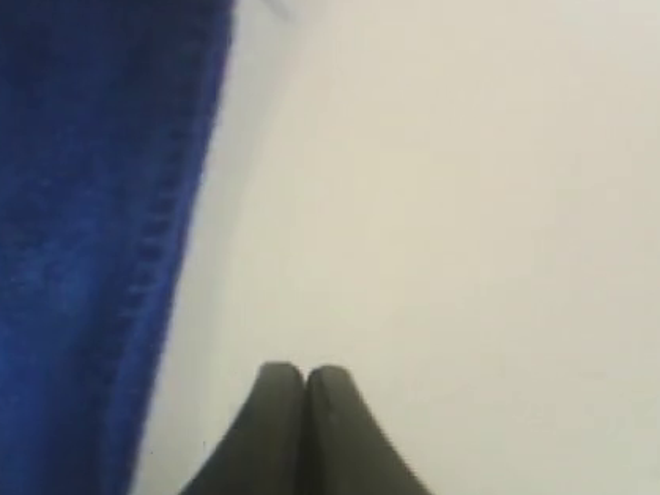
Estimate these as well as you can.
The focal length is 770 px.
the spot at <251, 212> depth estimate = 0.170 meters
the spot at <312, 221> depth estimate = 0.172 meters
the spot at <402, 207> depth estimate = 0.174 meters
the spot at <196, 171> depth estimate = 0.164 meters
the spot at <638, 169> depth estimate = 0.180 meters
the spot at <208, 81> depth estimate = 0.160 meters
the spot at <274, 54> camera distance = 0.167 meters
spatial distance the spot at <208, 81> to the spot at <402, 207> = 0.051 meters
